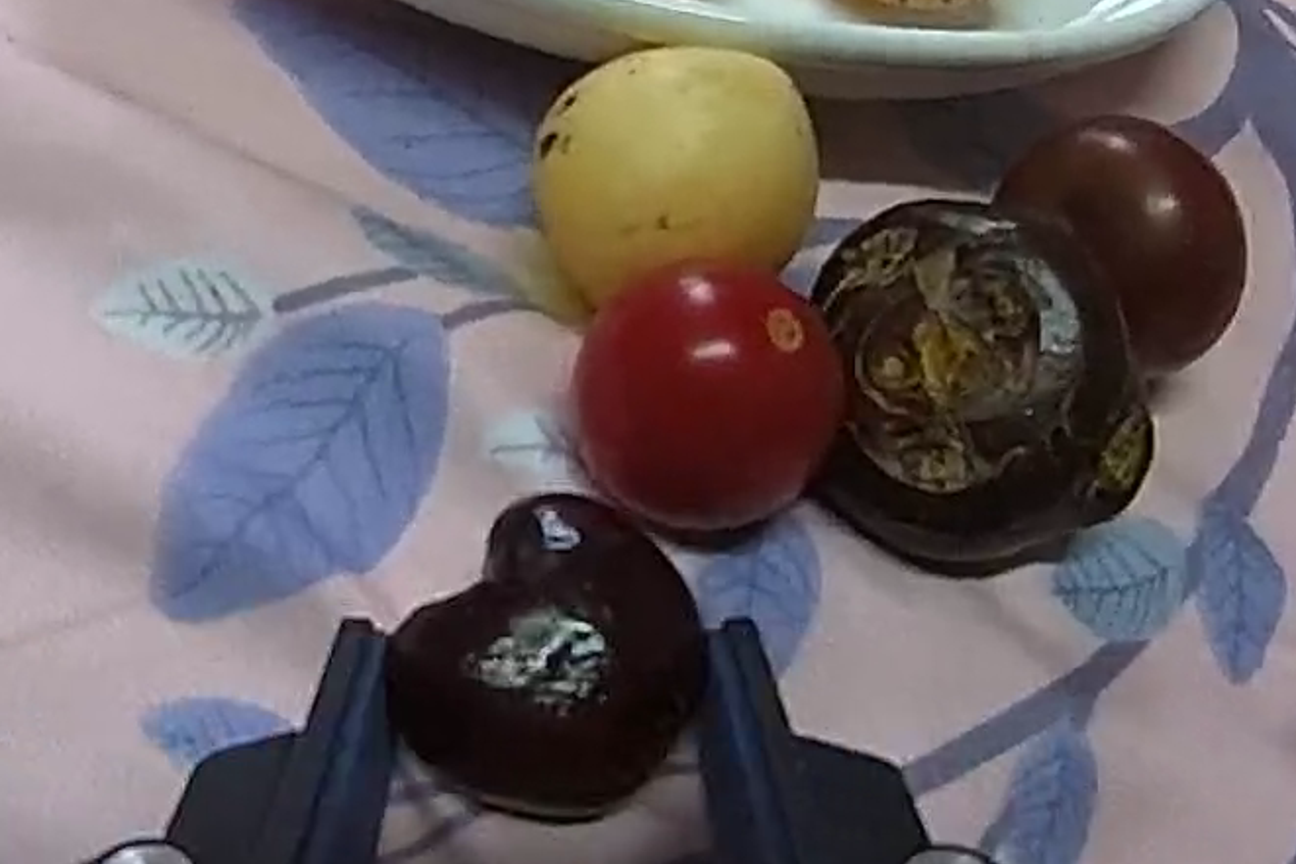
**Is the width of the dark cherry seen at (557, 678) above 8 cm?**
no

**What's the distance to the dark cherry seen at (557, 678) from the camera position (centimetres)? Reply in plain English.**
The distance between the lens and the dark cherry seen at (557, 678) is 11.5 cm.

